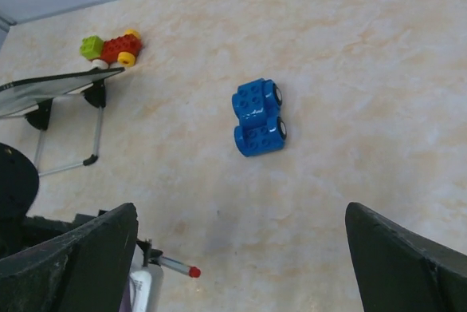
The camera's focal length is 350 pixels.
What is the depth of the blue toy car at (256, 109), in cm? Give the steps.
Real size ~ 8.9 cm
Endpoints: (253, 82), (263, 153)
Size in the image = sqrt((263 - 253)**2 + (153 - 82)**2) = 72 px
Depth = focal length * real size / size in the image = 350 * 8.9 / 72 = 43.3 cm
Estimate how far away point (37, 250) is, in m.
0.09
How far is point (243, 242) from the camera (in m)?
0.40
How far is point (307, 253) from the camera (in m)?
0.37
